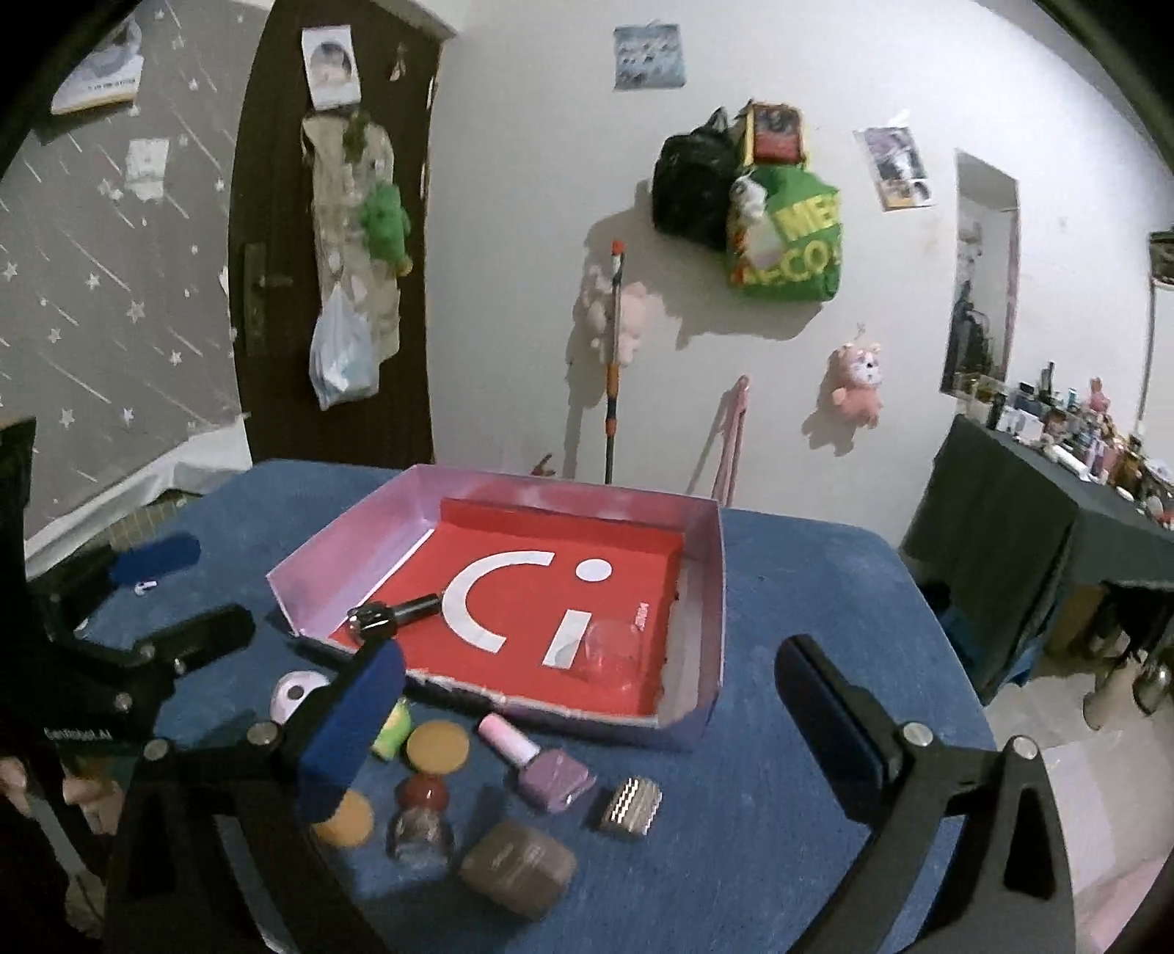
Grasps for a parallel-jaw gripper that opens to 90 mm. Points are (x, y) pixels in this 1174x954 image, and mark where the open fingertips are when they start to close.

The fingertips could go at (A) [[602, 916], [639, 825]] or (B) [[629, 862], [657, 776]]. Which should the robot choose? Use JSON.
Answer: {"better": "B", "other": "finger_hits_object"}

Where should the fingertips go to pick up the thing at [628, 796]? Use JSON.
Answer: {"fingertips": [[588, 804], [670, 831]]}

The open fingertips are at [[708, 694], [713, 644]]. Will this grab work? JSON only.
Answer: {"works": false, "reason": "too_narrow"}

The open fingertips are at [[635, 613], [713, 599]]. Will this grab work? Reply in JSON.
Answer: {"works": false, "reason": "slips"}

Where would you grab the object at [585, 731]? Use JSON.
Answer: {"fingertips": [[602, 705], [612, 820]]}

